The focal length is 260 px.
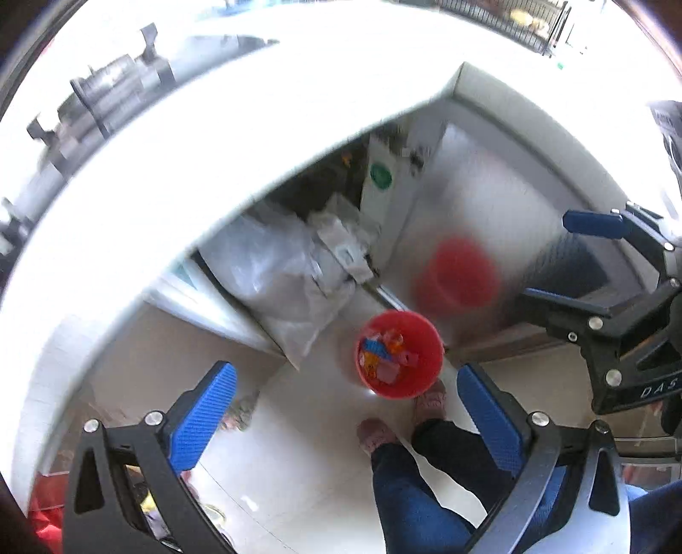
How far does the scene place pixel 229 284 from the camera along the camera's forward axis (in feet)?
1.388

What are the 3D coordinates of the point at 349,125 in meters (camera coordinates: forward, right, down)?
(0.151, 0.003, -0.108)

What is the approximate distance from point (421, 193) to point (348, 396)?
65.3cm

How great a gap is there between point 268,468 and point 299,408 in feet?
0.844

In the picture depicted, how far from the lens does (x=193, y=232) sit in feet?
0.409

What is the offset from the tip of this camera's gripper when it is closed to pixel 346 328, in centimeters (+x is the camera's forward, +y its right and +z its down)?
(72.9, 0.6, 10.5)

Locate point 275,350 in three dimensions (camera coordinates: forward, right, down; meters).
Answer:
(0.617, -0.172, 0.158)

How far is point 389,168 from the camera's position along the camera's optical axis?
1.271ft

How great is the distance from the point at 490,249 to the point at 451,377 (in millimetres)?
598

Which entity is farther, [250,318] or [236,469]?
[236,469]

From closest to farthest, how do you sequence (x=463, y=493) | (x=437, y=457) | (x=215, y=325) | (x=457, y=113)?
(x=457, y=113) → (x=215, y=325) → (x=437, y=457) → (x=463, y=493)

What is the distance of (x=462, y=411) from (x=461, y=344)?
30.9 cm

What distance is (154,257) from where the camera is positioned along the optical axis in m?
0.113

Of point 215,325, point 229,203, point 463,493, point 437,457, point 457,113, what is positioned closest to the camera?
point 229,203

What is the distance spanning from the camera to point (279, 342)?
0.675 meters

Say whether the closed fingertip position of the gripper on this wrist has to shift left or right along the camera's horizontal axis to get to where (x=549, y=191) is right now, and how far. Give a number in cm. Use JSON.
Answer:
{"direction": "right", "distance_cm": 21.7}

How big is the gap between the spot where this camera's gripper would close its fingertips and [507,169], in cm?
26.4

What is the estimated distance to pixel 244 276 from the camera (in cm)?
40.3

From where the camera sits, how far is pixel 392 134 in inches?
12.73

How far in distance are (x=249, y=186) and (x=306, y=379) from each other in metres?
0.759

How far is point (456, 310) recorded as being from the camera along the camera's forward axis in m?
0.556

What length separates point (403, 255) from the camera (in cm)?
58.0

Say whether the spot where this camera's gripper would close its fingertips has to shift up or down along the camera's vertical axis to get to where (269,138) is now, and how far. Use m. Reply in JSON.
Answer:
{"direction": "up", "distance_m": 0.113}

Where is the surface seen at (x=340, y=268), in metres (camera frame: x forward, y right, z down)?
(0.679, -0.011, -0.048)

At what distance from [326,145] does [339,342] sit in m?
0.745

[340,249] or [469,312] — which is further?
[340,249]

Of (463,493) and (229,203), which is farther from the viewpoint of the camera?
(463,493)
